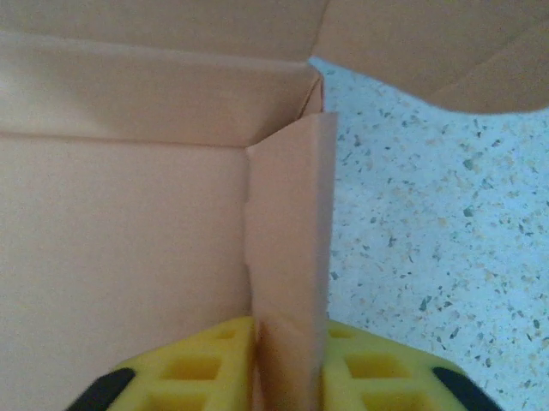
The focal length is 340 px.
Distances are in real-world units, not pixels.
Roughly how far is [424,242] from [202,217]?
7.6cm

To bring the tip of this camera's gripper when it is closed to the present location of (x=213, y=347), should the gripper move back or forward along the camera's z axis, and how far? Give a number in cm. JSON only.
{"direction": "back", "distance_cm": 2.1}

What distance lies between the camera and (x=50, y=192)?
9.1cm

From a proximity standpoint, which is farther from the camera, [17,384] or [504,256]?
[504,256]

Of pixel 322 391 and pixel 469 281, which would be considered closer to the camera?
pixel 322 391

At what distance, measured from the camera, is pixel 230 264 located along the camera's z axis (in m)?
0.100

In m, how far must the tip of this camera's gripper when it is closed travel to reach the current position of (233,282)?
0.020

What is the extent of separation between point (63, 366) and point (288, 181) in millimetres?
81

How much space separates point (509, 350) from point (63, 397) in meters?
0.149

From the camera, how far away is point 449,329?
0.118 m

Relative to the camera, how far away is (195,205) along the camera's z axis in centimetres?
9.8

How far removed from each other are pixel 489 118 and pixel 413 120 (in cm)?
3.1

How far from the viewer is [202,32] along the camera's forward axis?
0.177ft

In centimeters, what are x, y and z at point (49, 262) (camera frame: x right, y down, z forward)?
(-6.2, 1.5, 9.1)

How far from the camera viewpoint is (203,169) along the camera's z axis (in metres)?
0.098

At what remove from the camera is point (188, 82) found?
66 mm

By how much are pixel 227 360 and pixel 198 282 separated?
0.035 metres

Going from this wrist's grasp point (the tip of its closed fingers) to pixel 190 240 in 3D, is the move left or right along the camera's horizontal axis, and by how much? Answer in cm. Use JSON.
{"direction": "left", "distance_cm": 2.6}

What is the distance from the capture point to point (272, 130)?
0.284 ft

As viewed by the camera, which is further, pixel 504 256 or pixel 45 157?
pixel 504 256

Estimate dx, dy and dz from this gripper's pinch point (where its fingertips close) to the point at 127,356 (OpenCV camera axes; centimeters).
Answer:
(-4.4, 0.8, 0.2)

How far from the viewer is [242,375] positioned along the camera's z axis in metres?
0.064

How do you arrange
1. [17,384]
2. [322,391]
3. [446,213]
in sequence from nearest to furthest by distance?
1. [322,391]
2. [17,384]
3. [446,213]

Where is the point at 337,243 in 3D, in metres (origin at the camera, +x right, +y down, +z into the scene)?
(0.020, 0.011, 0.111)

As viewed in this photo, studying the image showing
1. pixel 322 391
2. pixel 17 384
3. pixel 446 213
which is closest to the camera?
pixel 322 391

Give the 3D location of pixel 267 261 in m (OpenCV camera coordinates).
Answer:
(-0.002, 0.013, 0.083)
